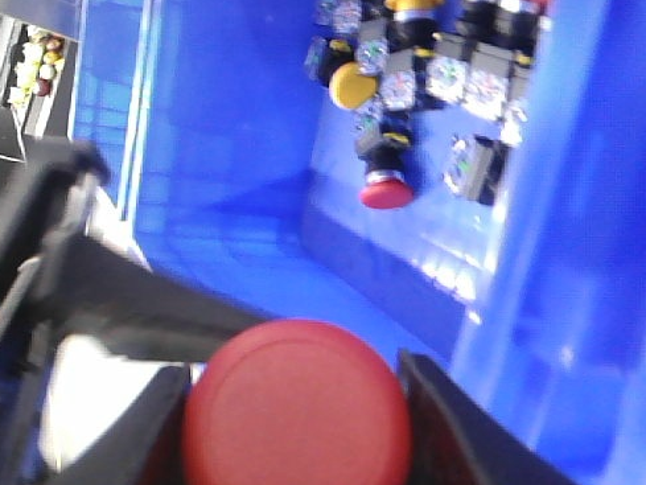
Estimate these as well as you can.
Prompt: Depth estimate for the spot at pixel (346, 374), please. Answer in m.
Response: 0.100 meters

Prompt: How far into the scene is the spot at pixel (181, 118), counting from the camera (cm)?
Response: 52.7 centimeters

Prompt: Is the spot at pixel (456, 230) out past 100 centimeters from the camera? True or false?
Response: false

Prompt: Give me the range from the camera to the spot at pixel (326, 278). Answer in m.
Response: 0.522 meters

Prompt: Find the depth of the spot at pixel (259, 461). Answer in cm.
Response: 9.3 centimeters

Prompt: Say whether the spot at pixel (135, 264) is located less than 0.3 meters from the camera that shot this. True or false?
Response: true

